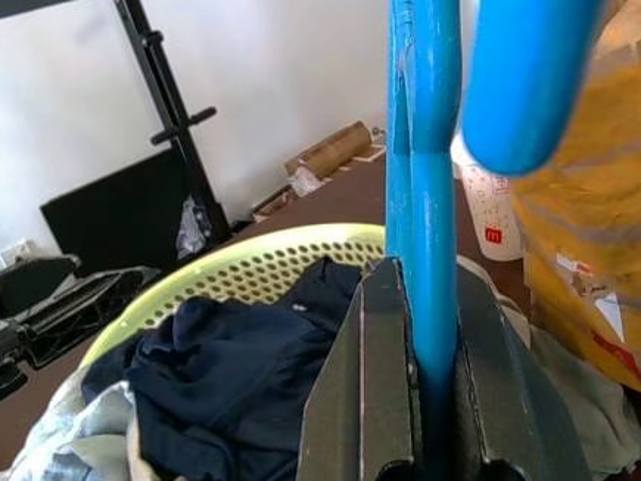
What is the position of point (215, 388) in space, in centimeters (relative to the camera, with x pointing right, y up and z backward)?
(-5.5, -7.9, -33.3)

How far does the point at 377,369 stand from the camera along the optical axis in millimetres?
74

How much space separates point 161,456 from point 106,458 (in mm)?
36

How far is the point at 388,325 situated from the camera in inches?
3.16

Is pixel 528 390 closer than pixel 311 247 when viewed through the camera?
Yes

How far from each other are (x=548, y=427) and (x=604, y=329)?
1.033 feet

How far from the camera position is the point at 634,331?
32.3 cm

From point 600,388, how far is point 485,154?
353 millimetres

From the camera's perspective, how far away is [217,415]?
0.313 metres

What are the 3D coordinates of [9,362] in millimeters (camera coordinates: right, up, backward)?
(-154, -60, -316)

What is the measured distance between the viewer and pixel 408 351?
77mm

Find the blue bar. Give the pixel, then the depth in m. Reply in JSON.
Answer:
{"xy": [433, 143], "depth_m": 0.076}

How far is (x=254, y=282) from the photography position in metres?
0.544

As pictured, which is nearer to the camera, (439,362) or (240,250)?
(439,362)

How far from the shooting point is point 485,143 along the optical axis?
0.057m

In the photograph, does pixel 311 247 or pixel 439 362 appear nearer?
pixel 439 362

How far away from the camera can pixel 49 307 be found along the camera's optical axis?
34.9cm
